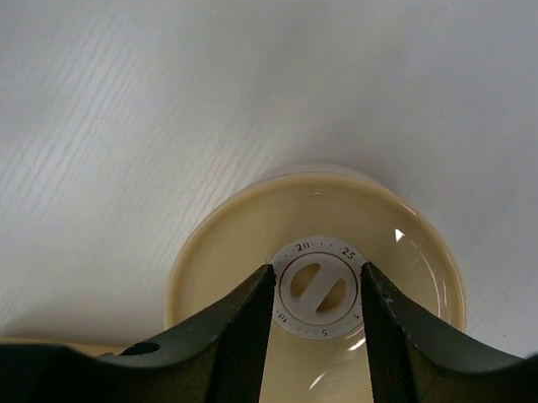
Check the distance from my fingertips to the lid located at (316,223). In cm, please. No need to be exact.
Estimated at 2 cm.
